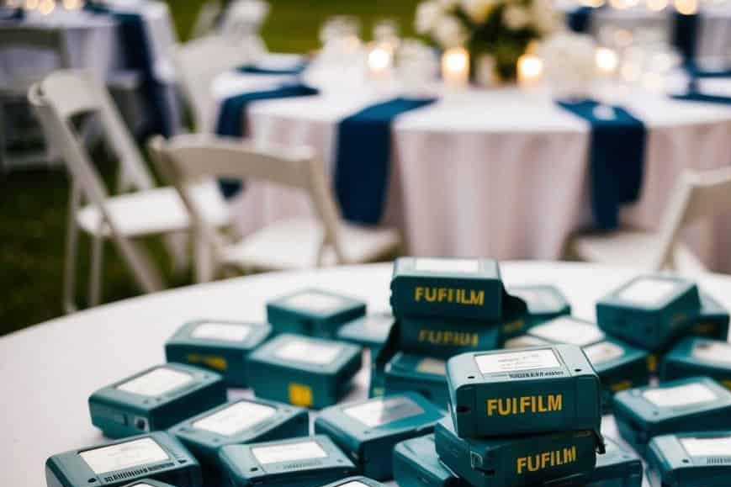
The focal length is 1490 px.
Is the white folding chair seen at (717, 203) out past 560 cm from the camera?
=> No
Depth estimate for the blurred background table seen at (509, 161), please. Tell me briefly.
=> About 360 cm.
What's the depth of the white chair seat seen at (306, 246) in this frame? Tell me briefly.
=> The white chair seat seen at (306, 246) sits about 354 cm away.
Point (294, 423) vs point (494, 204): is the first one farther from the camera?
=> No
